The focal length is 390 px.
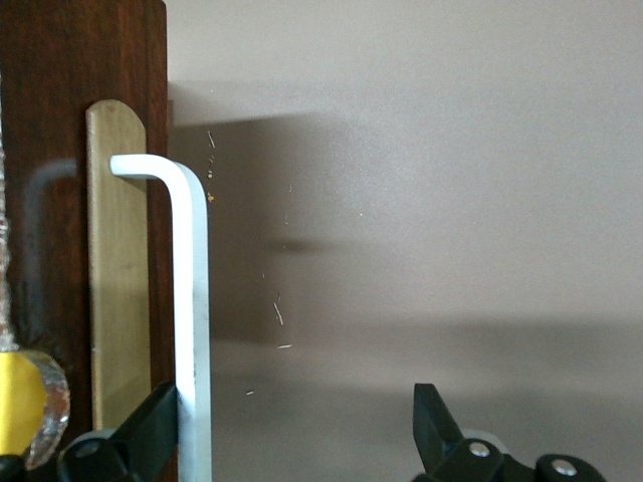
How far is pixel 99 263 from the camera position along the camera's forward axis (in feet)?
0.471

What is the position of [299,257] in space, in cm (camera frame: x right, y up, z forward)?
(-1.8, -0.9, 28.5)

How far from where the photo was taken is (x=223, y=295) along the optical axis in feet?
0.985

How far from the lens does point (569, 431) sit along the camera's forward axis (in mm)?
247

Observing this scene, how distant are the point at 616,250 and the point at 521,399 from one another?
0.363 ft

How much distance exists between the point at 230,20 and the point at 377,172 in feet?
0.531

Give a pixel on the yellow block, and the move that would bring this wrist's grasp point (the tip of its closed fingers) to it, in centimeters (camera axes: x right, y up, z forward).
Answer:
(19, 410), offset (-8.5, 1.1, -4.4)

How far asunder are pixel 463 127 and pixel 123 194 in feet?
0.682

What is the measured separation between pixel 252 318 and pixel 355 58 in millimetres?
203

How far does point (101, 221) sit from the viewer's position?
0.145 meters

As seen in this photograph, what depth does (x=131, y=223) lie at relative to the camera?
0.158 metres

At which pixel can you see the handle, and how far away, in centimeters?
(192, 322), 13.6 centimeters

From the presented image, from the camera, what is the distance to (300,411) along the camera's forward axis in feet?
0.949

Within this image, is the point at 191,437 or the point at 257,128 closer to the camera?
the point at 191,437

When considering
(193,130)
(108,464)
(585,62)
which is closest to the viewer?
(108,464)

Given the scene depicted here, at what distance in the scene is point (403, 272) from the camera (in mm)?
268

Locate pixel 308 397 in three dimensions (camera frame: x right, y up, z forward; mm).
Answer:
(-12, -112, 287)

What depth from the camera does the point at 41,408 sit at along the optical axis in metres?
0.125

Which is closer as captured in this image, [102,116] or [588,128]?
[102,116]
